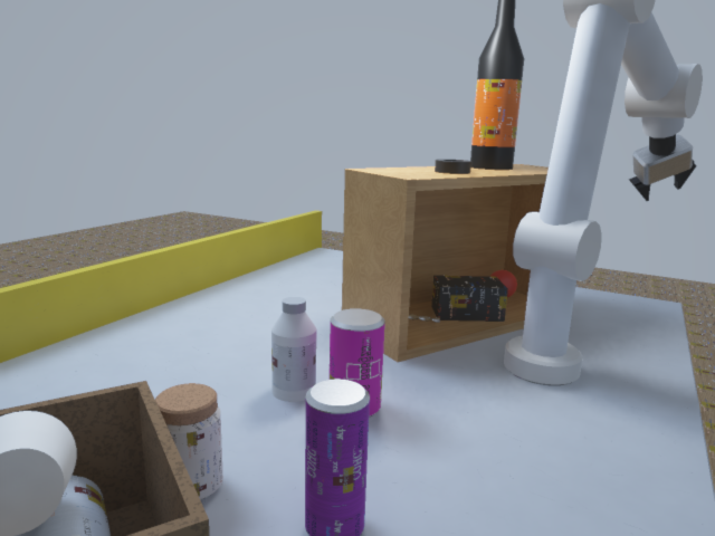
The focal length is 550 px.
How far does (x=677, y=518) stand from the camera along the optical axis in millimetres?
512

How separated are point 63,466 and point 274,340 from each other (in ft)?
1.141

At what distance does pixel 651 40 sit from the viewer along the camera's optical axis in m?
0.761

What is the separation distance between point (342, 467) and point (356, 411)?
0.162 feet

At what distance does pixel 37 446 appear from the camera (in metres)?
0.347

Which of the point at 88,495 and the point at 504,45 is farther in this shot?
the point at 504,45

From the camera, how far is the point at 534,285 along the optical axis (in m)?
0.766

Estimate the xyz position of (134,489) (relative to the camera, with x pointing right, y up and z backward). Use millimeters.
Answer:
(-204, -203, -501)

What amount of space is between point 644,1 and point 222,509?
0.765 meters

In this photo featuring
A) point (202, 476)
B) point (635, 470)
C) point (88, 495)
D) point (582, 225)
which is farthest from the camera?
point (582, 225)

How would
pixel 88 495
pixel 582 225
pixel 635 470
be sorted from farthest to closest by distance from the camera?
pixel 582 225 → pixel 635 470 → pixel 88 495

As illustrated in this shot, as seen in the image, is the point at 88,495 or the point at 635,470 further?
the point at 635,470

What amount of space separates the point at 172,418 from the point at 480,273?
2.515ft

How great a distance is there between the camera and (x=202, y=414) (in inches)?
19.42

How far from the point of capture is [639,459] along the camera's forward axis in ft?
1.974

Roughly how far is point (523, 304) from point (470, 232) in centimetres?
17.1

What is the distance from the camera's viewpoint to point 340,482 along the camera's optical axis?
44.5cm

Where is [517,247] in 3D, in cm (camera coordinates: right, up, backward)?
(22.3, 2.9, -76.1)

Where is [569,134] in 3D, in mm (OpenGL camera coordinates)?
(279, 176, -721)

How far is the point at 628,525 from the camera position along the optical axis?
0.502 metres

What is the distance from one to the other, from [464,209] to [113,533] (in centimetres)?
78.9

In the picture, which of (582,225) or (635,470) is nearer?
(635,470)

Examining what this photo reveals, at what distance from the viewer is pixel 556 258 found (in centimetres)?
72.5
